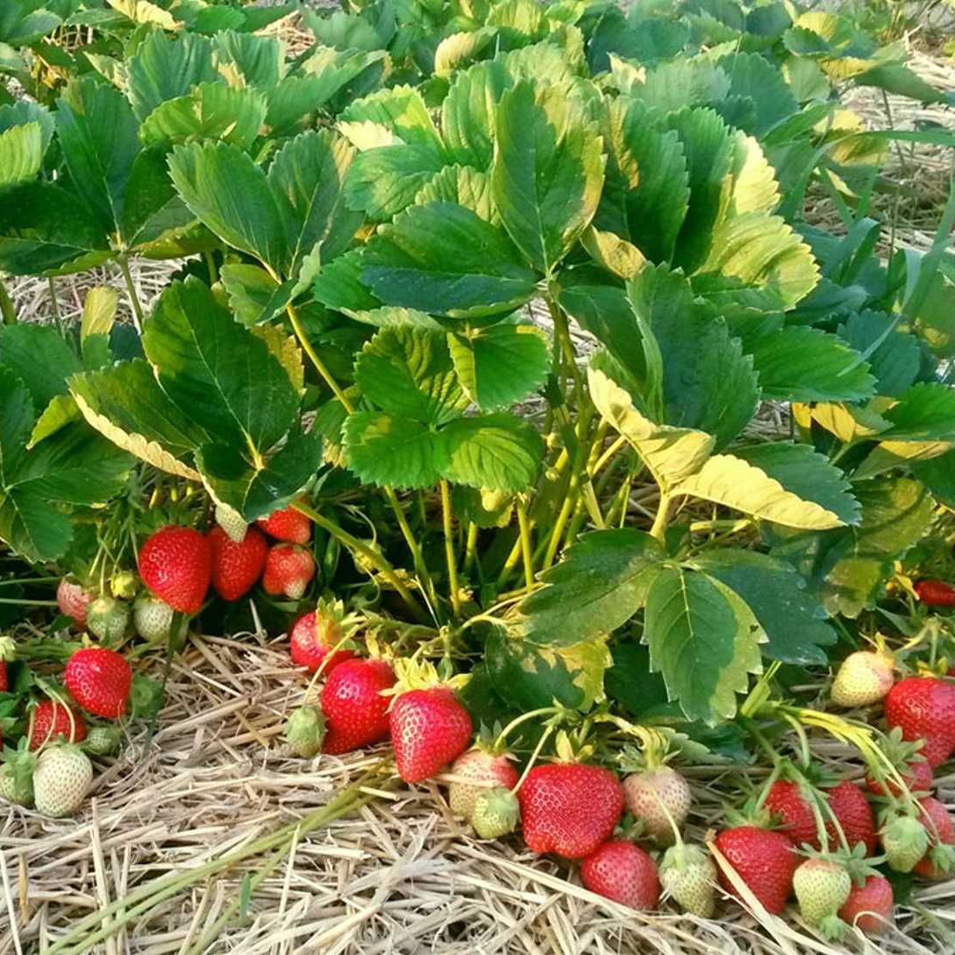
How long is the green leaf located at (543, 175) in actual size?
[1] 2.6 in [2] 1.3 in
1

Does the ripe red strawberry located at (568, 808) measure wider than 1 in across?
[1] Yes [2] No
1

